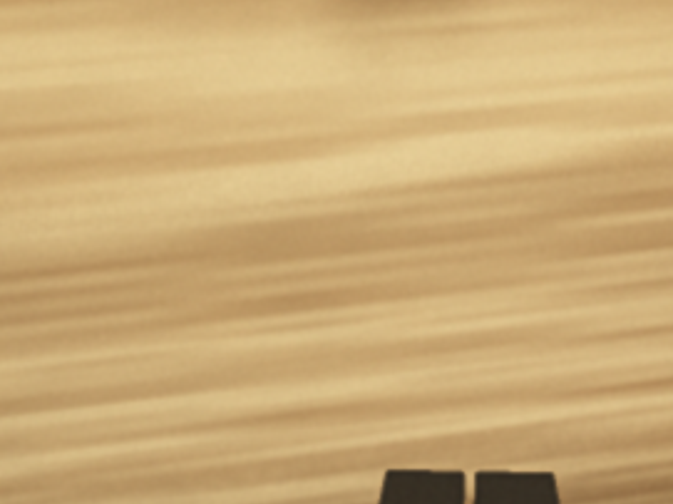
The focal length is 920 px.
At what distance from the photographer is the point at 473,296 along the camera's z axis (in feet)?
0.489

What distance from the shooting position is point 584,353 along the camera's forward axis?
0.154 m

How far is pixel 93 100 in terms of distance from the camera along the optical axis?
0.135 metres

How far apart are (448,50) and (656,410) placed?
0.244ft

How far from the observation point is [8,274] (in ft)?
0.472

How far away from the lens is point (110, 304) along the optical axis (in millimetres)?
146

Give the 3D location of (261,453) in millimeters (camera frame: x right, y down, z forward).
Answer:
(-12, 34, 157)

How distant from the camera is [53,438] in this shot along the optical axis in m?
0.154

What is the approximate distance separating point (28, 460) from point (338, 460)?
1.97 inches

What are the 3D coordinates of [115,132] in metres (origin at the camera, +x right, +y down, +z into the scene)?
(-0.031, -0.017, 0.137)

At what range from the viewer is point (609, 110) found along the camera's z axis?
13.9 cm

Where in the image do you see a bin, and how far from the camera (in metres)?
[468, 252], 0.146 metres

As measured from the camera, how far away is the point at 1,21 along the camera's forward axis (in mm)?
131
